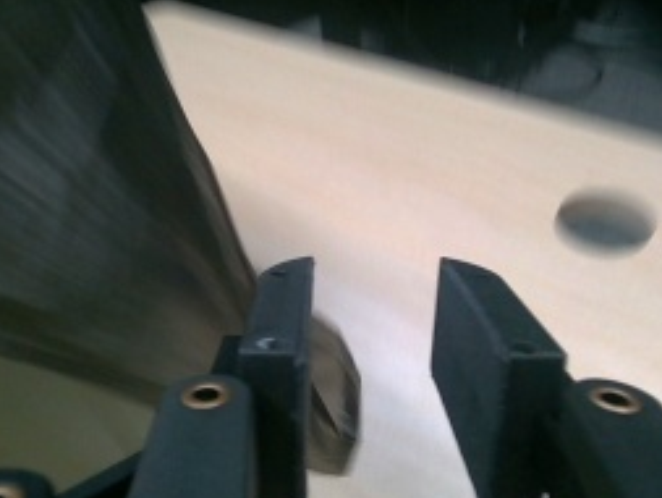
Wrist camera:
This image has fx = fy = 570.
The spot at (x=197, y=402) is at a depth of 7 cm.
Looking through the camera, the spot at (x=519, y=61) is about 165 cm away.
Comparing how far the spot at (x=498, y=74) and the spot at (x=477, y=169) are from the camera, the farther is the spot at (x=498, y=74).
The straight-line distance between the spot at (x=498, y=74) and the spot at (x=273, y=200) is 144 cm.
